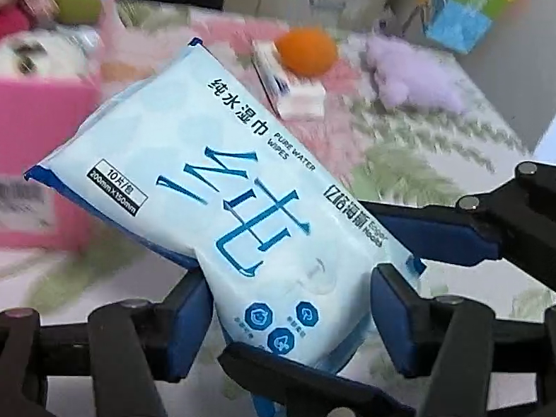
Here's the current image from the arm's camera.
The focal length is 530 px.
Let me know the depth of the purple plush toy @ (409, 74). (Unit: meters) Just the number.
0.47
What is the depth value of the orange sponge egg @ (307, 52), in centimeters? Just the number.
41
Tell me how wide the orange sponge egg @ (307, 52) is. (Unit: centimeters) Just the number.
4
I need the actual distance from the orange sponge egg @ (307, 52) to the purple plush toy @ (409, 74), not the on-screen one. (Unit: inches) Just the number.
4
